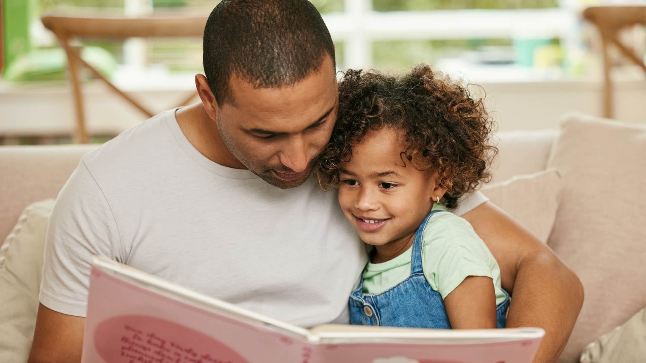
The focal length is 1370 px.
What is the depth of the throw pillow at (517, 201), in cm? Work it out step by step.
Edges: (482, 192), (560, 192)
Physical size ≈ 11.2 cm
Apparent size = 560 − 482 = 78 px
Distance = focal length × physical size ÷ apparent size = 1370 × 11.2 ÷ 78 = 196.7 cm
